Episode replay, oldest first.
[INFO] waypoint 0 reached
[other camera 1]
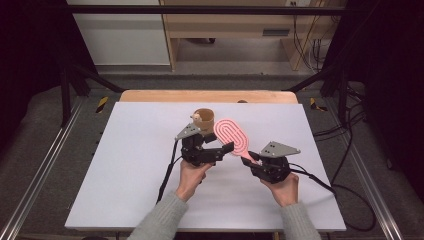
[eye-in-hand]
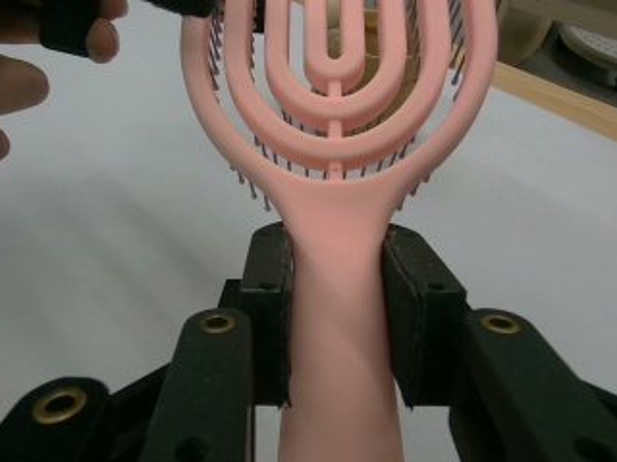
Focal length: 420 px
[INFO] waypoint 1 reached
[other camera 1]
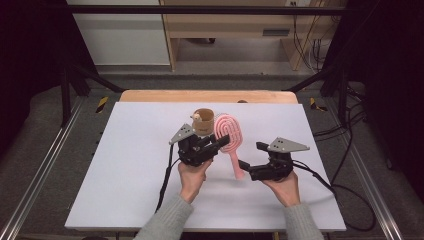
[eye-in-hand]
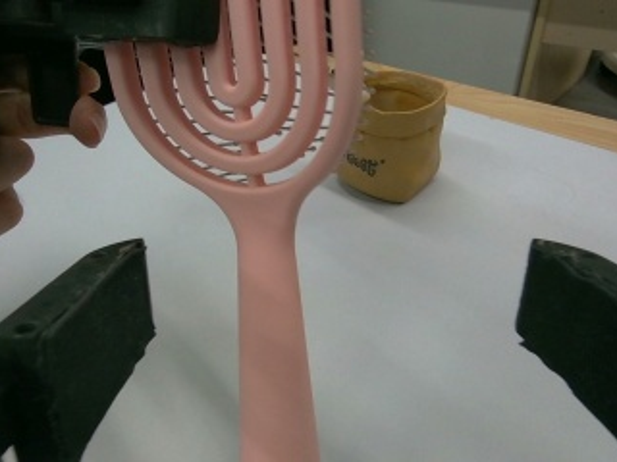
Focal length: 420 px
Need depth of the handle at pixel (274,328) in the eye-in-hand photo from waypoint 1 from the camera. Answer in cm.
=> 13.0
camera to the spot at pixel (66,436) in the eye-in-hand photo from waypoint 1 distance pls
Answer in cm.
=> 6.2
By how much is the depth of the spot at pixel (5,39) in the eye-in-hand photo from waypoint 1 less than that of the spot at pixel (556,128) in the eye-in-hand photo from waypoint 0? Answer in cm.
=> 20.4
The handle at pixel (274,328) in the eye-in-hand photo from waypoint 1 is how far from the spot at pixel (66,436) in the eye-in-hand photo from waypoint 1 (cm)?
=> 7.3
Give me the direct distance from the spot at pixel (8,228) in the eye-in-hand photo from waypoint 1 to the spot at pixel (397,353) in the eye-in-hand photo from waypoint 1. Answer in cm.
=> 20.6
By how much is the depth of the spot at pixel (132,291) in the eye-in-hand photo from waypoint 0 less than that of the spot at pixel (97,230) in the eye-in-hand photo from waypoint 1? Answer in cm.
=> 11.2
